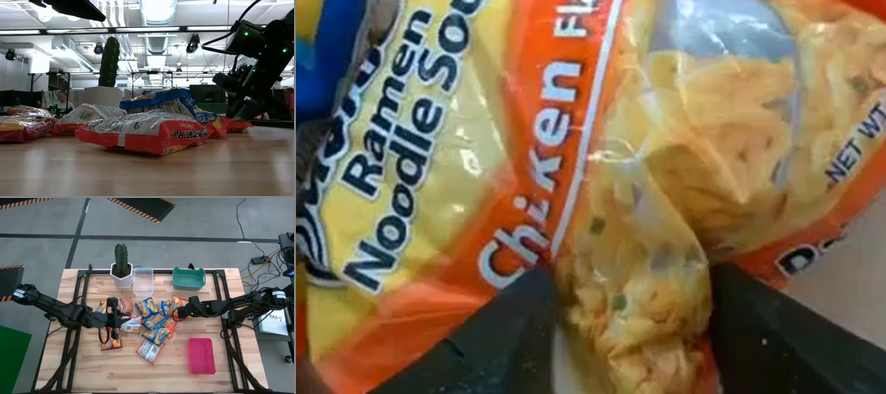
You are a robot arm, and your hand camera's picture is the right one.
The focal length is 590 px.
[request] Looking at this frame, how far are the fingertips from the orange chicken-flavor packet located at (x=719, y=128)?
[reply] ~0.036 metres
